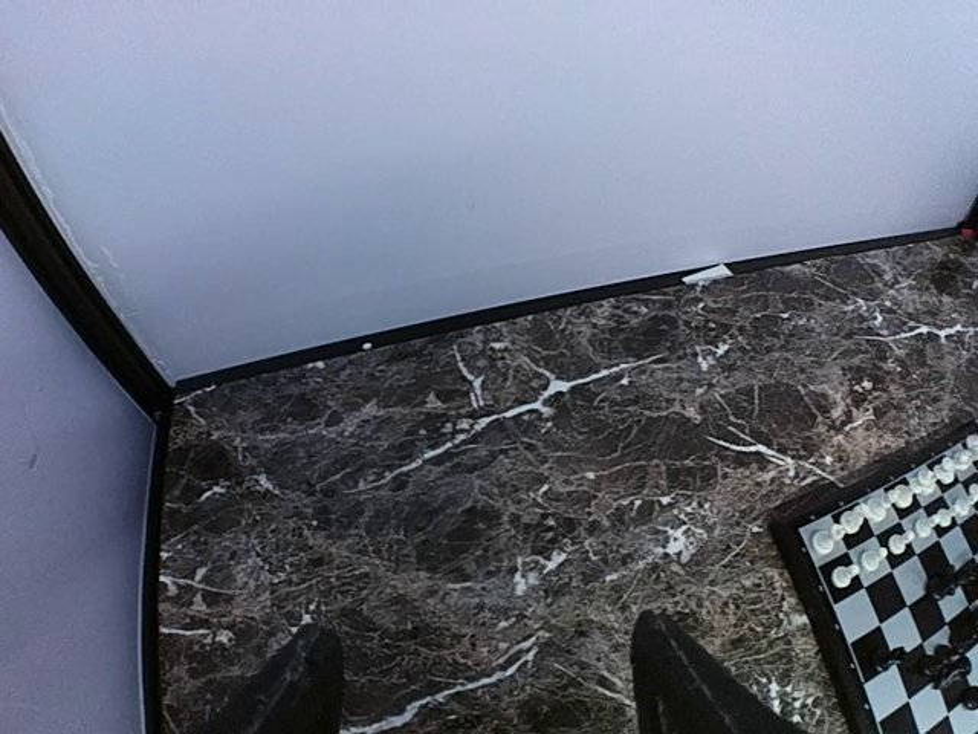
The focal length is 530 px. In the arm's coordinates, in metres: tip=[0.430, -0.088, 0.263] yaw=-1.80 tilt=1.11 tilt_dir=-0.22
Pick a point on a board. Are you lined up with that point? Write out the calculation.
Board: pixel (884, 610)
Going straight down, the gripper lands at: (497, 706)
Gap right in the image ≈ 0.283 m
Gap up in the image ≈ 0.019 m
Image right, in the arm's axes = (cos(yaw), sin(yaw)) = (cos(-1.80), sin(-1.80)) = (-0.227, -0.974)
Image up, in the arm's axes = (-sin(yaw), cos(yaw)) = (0.974, -0.227)
Move = gap right × image right + gap up × image up = 0.283 × (-0.227, -0.974) + 0.019 × (0.974, -0.227) = (-0.046, -0.280) m
New position = tip + move = (0.430, -0.088) + (-0.046, -0.280) = (0.384, -0.368) m
Distance to move = √((-0.046)² + (-0.280)²) = 0.284 m
Lined up (within 0.02 m)? 0.284 ≥ 0.02, so no
